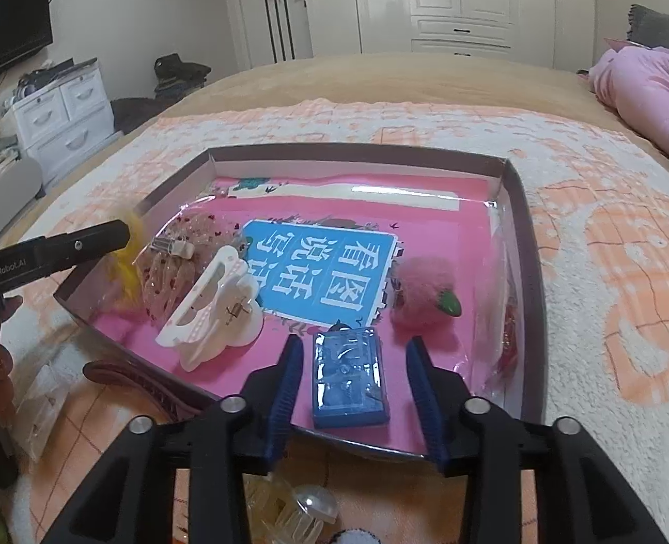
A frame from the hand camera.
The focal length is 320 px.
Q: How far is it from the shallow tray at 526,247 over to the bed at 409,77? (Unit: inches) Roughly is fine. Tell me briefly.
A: Looks like 29 inches.
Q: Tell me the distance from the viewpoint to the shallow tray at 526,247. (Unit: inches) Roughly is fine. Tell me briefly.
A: Estimated at 6 inches.
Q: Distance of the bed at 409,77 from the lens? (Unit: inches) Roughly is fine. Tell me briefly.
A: Estimated at 27 inches.
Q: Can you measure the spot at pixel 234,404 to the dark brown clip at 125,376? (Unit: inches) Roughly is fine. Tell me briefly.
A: I'd say 4 inches.
